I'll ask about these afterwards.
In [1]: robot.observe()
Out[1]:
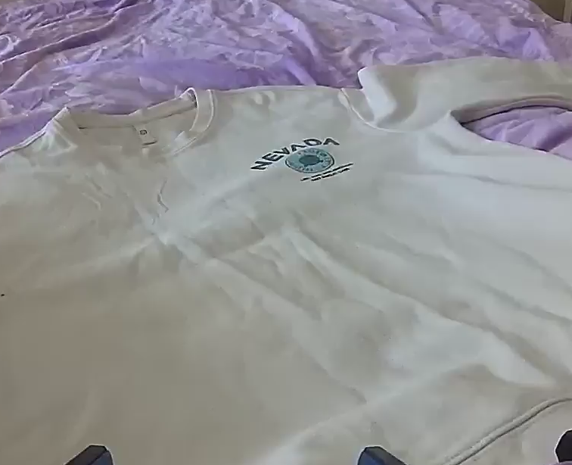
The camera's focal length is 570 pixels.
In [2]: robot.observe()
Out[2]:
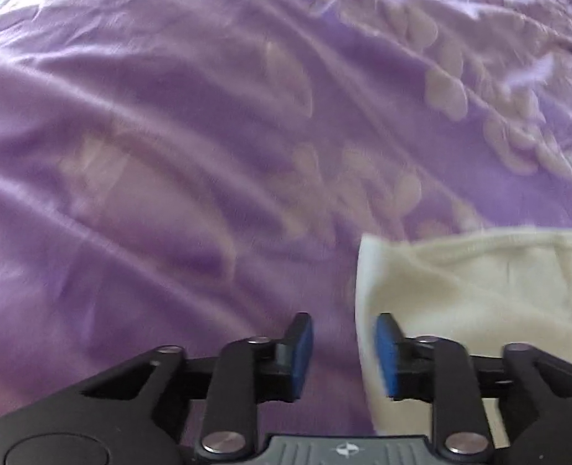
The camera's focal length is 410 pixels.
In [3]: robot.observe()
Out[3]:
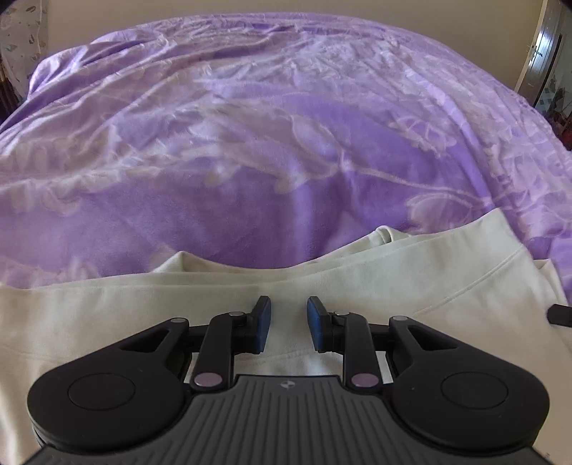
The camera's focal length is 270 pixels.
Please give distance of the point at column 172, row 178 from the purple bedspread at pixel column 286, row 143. 4.1 inches
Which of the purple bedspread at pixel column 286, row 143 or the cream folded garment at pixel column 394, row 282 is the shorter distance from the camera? The cream folded garment
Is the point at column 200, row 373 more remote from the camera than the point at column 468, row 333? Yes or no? No
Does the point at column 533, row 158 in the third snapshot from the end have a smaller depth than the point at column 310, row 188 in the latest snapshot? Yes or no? No
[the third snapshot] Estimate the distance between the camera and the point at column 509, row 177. 10.1 inches
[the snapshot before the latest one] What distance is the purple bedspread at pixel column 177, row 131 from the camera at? 6.6 inches
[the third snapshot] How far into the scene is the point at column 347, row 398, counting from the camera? 2.1 inches
